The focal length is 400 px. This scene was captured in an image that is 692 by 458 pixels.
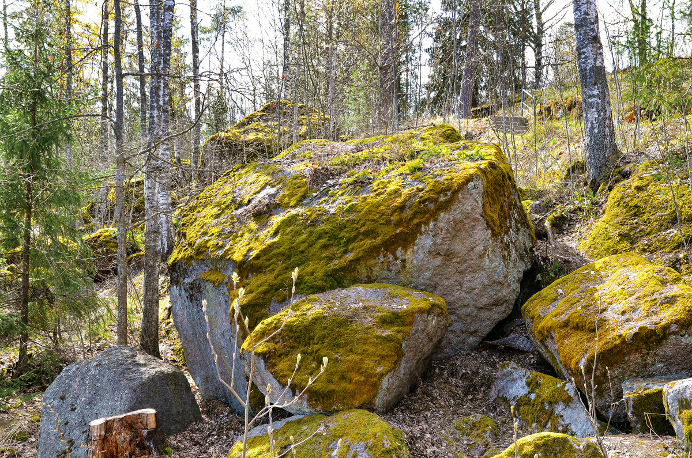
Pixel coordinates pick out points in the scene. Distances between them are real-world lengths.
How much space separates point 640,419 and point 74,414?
5.35 m

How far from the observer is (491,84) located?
31.2 feet

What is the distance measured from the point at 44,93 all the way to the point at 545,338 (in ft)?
25.5

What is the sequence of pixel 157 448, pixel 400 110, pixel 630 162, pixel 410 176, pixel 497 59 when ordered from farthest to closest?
pixel 400 110 → pixel 497 59 → pixel 630 162 → pixel 410 176 → pixel 157 448

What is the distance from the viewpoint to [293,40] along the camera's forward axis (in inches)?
508

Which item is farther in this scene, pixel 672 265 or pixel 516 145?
pixel 516 145

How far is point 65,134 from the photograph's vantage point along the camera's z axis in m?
6.37

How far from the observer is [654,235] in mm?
4699

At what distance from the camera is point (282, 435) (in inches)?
131

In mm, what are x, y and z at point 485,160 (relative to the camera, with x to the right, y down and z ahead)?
(1720, -844, 4906)

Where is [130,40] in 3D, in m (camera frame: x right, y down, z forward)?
(-6.89, -6.05, 12.76)

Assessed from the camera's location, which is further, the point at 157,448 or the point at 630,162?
the point at 630,162

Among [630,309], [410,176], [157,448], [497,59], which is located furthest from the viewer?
[497,59]

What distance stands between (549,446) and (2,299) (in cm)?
754

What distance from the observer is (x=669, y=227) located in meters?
4.63

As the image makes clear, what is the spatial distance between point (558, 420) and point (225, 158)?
30.7ft

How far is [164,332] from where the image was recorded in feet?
26.4

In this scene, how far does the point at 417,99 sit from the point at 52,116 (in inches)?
329

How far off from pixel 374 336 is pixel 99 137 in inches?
690

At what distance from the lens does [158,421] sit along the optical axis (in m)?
4.14

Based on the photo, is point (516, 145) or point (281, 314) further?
point (516, 145)

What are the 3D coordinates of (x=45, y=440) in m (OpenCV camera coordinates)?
(-3.24, 2.28, 4.30)

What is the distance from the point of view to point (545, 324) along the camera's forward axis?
3.76 m
